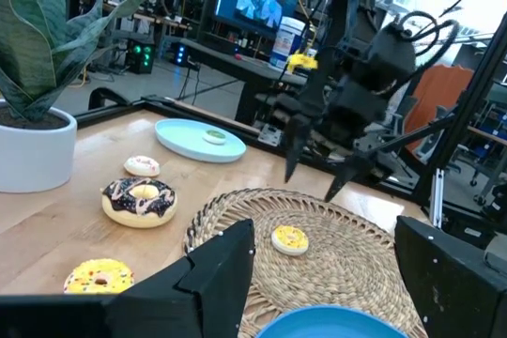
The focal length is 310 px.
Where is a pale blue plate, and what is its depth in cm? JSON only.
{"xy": [180, 132], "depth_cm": 62.4}
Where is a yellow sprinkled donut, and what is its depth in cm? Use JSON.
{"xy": [102, 276], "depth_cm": 25.6}
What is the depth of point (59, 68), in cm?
32.3
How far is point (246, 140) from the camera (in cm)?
76.4
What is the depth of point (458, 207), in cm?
81.5
